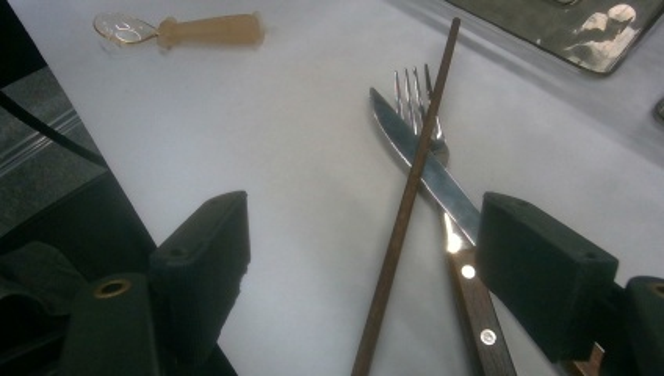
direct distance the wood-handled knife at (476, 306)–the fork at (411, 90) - 130 mm.
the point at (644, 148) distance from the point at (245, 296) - 216 mm.
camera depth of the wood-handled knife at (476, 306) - 143 mm.
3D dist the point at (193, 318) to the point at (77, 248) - 341 mm.
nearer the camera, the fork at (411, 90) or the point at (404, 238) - The point at (404, 238).
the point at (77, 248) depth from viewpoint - 325 mm.
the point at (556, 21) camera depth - 190 mm.
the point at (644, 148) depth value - 174 mm.
